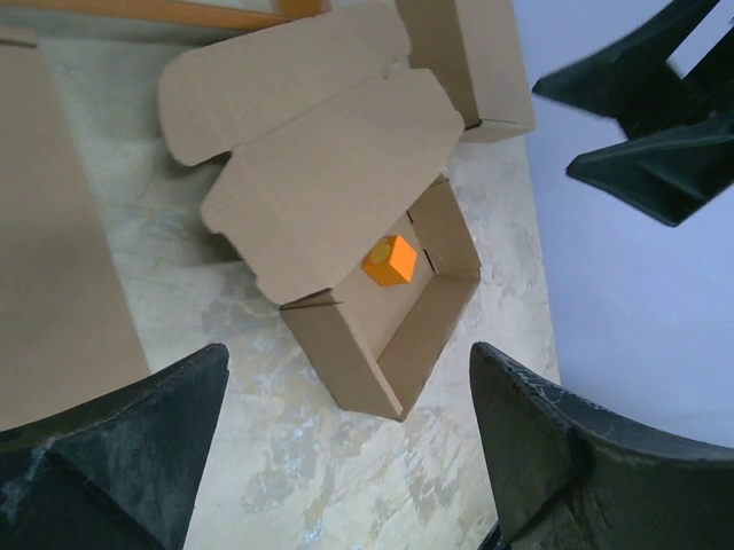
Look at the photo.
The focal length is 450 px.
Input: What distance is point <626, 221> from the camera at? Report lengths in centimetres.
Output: From the viewpoint of this photo, point <626, 221> is 68.5 cm away.
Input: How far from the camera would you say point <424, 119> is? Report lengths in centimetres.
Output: Point <424, 119> has a depth from the camera of 36.2 cm.
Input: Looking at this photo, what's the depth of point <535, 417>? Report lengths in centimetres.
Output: Looking through the camera, point <535, 417> is about 9.2 cm away.
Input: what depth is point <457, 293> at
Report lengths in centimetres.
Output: Point <457, 293> appears at a camera distance of 40.2 cm.
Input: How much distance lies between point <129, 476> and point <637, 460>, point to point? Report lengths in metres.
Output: Taking depth into account, point <129, 476> and point <637, 460> are 0.088 m apart.
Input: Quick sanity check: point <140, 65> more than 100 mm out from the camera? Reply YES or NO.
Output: YES.
